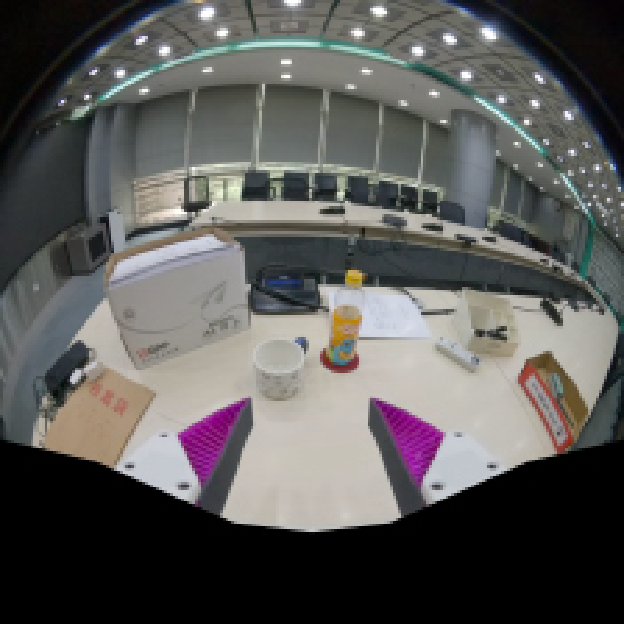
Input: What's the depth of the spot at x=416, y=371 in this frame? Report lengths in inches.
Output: ~20.7 inches
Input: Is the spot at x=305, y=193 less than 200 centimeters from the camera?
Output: No
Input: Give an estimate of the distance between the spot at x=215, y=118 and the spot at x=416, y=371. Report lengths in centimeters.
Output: ~518.7 centimeters
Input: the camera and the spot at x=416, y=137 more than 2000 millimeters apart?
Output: Yes
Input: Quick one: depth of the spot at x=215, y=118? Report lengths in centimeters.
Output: ~326.0 centimeters
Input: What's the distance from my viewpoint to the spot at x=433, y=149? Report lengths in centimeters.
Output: ~470.4 centimeters
